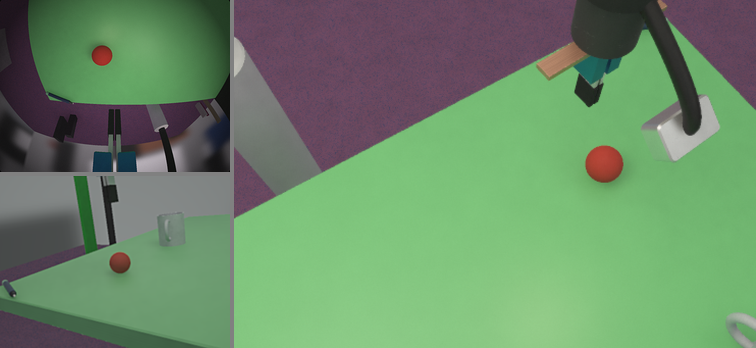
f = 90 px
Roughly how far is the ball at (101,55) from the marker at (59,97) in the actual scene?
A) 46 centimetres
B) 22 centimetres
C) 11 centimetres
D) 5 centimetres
B) 22 centimetres
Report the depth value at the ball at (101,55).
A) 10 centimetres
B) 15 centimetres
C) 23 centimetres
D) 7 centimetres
B) 15 centimetres
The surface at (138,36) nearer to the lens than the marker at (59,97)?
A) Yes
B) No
A) Yes
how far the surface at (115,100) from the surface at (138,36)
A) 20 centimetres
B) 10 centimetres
A) 20 centimetres
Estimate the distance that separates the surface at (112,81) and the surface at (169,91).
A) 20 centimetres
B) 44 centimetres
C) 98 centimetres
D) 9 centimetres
A) 20 centimetres
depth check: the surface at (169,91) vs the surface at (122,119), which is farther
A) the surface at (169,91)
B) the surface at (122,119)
B) the surface at (122,119)
